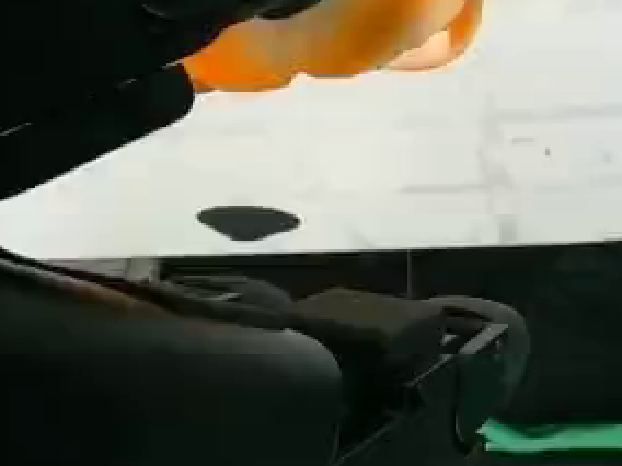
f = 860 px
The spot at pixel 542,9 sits 253 mm from the camera.
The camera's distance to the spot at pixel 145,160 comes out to 399 mm.
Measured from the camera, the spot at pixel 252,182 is 422 mm away.
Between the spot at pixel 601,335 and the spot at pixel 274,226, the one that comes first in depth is the spot at pixel 274,226.
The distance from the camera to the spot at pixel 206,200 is 452 mm.
